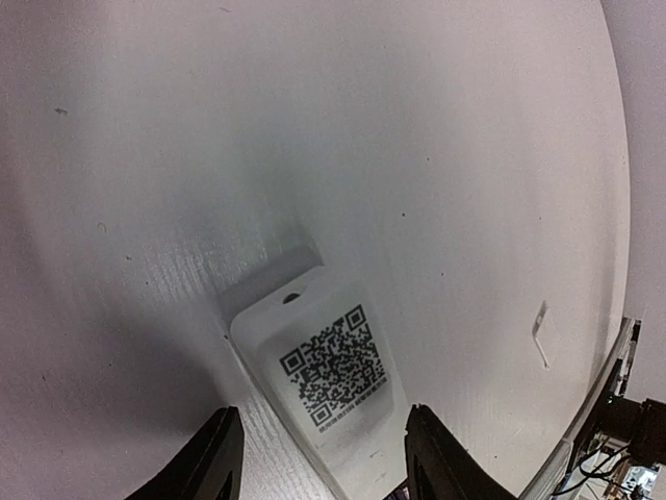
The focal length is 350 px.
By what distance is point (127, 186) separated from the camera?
0.074 meters

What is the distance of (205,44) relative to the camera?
0.079 metres

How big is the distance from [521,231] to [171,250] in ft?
0.565

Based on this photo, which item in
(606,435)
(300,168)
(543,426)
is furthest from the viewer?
(606,435)

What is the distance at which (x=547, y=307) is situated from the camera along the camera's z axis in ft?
0.687

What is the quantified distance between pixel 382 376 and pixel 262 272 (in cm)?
4.5

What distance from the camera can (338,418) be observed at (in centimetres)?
8.9

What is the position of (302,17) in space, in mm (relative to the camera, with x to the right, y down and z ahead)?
(-6, -69, 92)

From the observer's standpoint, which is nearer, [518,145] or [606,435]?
[518,145]

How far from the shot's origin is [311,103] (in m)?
0.098

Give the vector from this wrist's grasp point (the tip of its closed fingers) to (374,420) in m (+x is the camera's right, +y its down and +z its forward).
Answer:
(0.016, 0.000, 0.004)

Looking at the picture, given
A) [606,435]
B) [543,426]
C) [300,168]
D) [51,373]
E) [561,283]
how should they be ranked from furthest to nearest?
[606,435]
[543,426]
[561,283]
[300,168]
[51,373]

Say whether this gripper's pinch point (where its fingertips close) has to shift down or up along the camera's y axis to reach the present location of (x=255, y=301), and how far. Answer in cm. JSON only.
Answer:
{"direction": "up", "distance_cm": 3.7}

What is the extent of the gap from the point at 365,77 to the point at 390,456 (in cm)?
12.8

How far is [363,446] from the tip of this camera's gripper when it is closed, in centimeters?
1.6

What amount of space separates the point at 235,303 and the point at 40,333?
2.09 inches

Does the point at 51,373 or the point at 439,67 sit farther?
the point at 439,67

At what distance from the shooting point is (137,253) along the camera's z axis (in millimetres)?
77

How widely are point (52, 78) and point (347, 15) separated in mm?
90

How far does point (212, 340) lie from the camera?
90 mm

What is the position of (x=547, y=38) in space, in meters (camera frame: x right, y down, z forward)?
(0.159, -0.145, 0.186)

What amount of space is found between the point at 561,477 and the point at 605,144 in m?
0.437

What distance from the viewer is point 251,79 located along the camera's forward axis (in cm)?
8.7

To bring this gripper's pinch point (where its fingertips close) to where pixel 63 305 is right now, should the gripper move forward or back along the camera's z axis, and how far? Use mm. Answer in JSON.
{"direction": "back", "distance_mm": 25}

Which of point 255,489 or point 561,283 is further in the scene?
point 561,283

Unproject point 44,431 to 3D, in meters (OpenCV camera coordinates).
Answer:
(-0.074, 0.050, 0.065)

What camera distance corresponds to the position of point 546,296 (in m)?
0.205
